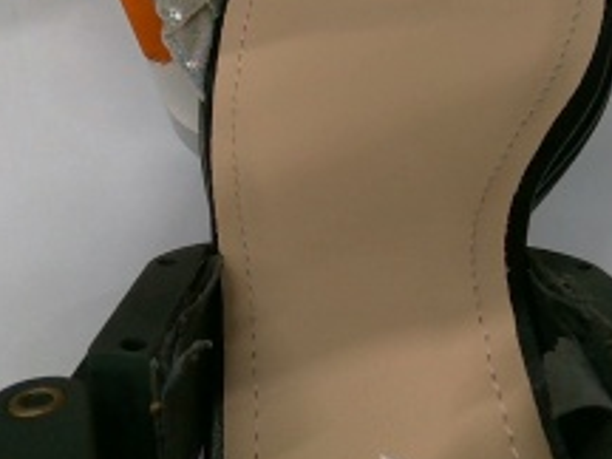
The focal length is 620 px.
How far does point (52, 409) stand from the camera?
6.4 centimetres

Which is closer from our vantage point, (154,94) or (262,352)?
(262,352)

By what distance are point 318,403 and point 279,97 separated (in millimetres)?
52

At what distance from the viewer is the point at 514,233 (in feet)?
0.295

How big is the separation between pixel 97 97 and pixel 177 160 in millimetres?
29

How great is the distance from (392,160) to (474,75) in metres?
0.022

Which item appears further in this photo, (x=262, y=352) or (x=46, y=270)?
(x=46, y=270)

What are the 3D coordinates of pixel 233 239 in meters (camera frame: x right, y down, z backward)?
(-0.011, 0.002, -0.093)

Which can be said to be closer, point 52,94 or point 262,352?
point 262,352

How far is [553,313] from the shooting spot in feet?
0.275

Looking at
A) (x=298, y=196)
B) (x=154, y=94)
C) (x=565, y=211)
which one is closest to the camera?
(x=298, y=196)

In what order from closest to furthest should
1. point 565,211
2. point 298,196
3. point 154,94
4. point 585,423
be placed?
point 585,423 < point 298,196 < point 565,211 < point 154,94

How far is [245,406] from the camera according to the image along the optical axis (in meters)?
0.078

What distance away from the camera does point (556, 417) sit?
7.4 centimetres

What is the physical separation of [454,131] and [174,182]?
75 millimetres

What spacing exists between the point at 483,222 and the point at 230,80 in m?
0.048

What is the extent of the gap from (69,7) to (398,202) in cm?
12.6

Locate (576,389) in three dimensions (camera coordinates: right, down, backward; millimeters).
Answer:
(34, 20, -75)

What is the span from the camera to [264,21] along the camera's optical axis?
11.2 cm

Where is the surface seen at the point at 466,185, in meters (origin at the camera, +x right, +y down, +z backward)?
(0.024, -0.007, -0.093)

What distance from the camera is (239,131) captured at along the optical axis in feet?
0.331

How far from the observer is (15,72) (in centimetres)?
16.6

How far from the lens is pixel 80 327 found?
136mm
